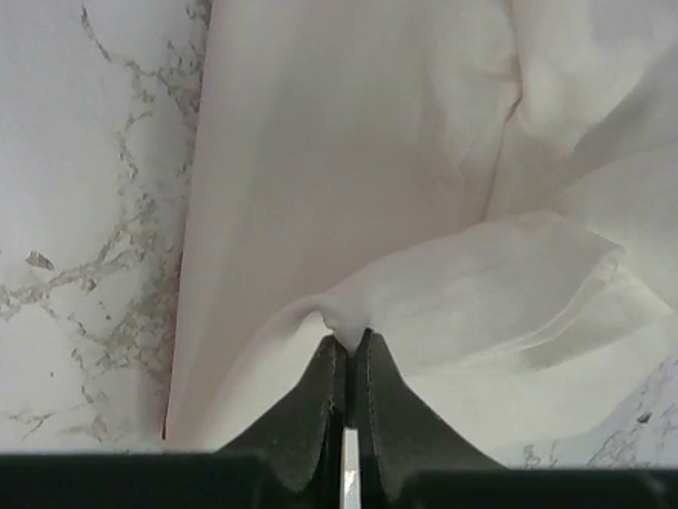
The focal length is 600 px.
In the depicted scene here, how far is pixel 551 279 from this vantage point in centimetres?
19.5

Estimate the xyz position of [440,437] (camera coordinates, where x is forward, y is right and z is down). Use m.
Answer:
(0.083, 0.014, 0.026)

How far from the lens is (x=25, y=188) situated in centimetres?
20.5

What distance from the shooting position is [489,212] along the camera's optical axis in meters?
0.267

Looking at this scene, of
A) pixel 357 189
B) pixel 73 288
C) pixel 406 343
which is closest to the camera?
pixel 406 343

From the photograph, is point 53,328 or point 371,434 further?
point 53,328

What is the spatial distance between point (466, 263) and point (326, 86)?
8.8 centimetres

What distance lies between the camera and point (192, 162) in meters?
0.222

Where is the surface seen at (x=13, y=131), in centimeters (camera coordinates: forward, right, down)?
(19.7, -10.5, -3.9)

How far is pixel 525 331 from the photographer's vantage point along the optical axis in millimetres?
187

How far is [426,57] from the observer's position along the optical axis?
0.235 m

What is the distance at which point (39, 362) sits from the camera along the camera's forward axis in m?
0.231

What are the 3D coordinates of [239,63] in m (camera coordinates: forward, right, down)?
(0.211, -0.034, -0.066)

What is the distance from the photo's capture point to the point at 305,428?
0.288 ft

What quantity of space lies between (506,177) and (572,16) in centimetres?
6.8

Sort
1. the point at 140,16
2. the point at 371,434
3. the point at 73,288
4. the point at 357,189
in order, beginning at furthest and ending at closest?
1. the point at 357,189
2. the point at 73,288
3. the point at 140,16
4. the point at 371,434

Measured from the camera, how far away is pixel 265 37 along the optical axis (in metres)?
0.211

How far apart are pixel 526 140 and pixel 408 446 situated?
20.3 cm

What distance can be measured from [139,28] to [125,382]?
137 millimetres

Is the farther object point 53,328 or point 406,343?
point 53,328

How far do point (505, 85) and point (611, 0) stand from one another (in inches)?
1.91

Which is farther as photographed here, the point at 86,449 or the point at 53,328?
the point at 86,449

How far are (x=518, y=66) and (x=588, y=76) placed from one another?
0.027 meters
